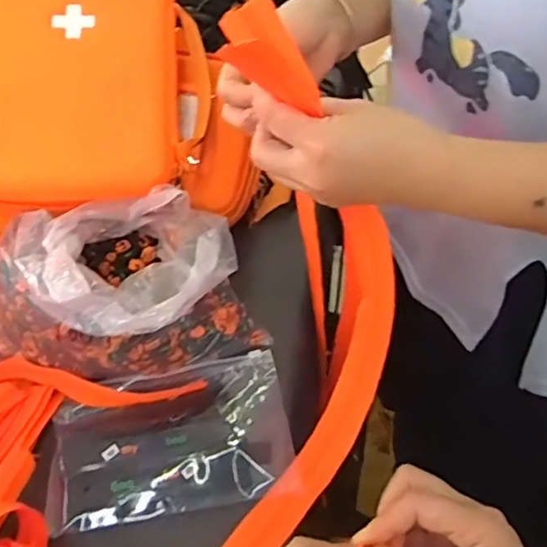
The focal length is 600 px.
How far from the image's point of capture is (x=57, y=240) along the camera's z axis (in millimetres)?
471

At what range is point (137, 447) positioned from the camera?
49.9cm

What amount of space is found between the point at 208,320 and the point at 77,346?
0.370ft

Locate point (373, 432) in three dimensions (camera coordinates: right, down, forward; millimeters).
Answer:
(170, 270, 1057)

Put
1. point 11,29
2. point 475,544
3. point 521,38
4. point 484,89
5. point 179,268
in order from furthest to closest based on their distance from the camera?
point 11,29, point 179,268, point 484,89, point 521,38, point 475,544

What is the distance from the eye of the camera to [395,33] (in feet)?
1.658

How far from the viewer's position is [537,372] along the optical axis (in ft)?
1.796

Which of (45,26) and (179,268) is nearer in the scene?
(179,268)

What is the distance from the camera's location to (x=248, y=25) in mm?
341

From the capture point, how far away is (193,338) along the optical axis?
1.719 feet

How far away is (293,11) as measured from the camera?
450 mm

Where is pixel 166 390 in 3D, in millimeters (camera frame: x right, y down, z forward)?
(-95, 103, 538)

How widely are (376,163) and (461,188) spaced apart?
5.0 cm

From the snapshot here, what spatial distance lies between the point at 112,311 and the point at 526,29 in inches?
12.94

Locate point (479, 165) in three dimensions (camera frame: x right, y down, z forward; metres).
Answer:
(0.115, -0.061, 0.345)

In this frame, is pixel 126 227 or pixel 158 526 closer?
pixel 158 526

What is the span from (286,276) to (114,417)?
0.727 ft

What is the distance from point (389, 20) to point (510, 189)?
243mm

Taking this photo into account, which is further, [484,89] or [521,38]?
[484,89]

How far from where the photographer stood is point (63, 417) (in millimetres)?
527

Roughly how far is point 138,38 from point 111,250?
21.0cm

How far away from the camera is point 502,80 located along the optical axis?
1.347 ft

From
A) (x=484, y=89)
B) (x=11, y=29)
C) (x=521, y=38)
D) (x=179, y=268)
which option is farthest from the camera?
(x=11, y=29)
